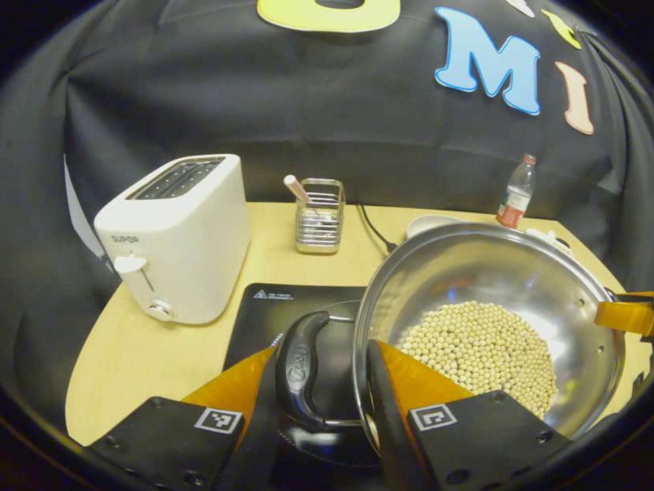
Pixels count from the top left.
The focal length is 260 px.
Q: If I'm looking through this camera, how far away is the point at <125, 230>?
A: Approximately 0.172 m
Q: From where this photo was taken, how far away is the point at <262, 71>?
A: Approximately 0.381 m
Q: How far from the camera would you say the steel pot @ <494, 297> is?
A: Approximately 0.223 m
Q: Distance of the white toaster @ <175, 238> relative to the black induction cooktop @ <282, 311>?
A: Approximately 0.141 m
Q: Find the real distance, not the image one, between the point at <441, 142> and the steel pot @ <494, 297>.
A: Approximately 0.464 m
